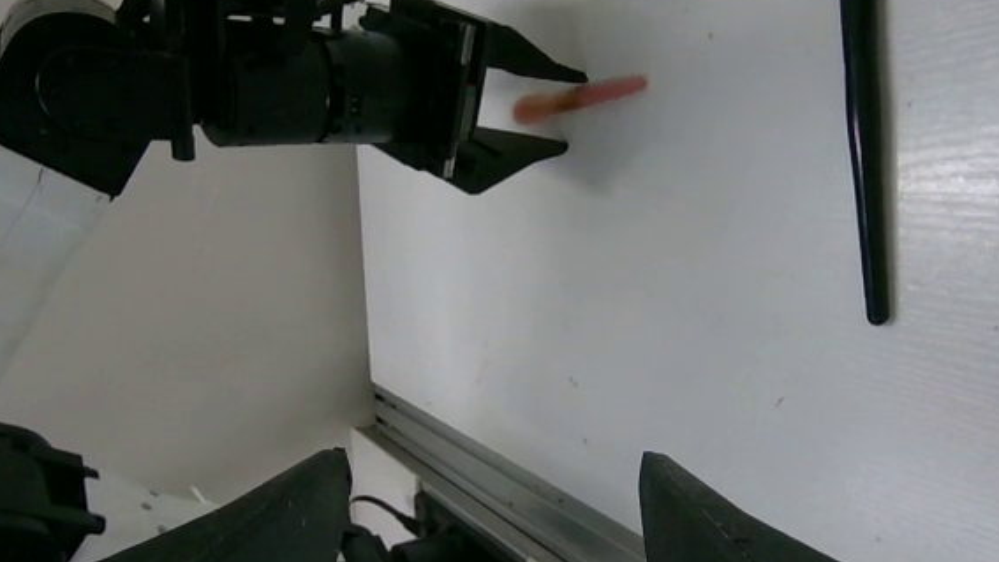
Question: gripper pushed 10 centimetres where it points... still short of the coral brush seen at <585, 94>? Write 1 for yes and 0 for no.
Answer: 1

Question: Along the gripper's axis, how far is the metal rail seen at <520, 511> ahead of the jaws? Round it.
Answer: approx. 20 centimetres

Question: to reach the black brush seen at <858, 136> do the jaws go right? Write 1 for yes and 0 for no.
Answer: 1

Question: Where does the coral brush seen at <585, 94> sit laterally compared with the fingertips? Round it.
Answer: 4 centimetres right

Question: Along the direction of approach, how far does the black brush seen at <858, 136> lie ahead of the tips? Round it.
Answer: approx. 16 centimetres

